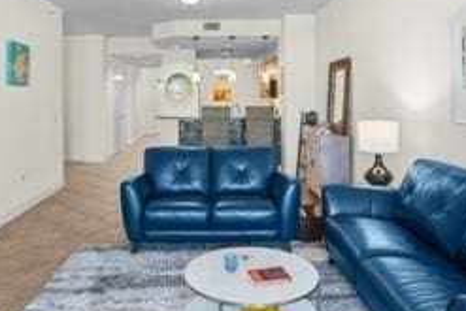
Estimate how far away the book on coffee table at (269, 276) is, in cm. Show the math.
Edge pixels: (249, 277), (288, 273)
Actual size ~ 21.2 cm
Apparent size = sqrt((288 - 249)**2 + (277 - 273)**2) = 39 px
Focal length ~ 430 px
Depth = focal length * actual size / apparent size = 430 * 21.2 / 39 = 233.7 cm
